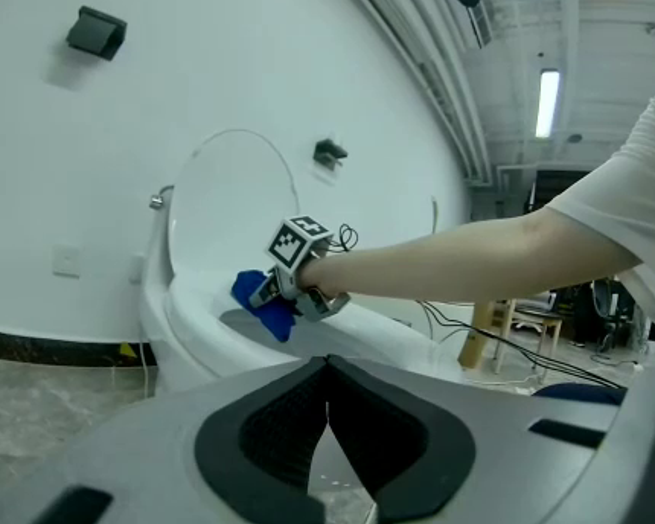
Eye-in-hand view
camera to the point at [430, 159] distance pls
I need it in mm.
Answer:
2325 millimeters
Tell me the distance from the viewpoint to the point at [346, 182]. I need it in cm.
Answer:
132.5 centimeters
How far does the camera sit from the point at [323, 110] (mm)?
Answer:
1093 millimeters
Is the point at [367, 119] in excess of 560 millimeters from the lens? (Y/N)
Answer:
Y
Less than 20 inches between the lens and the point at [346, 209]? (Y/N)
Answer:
N
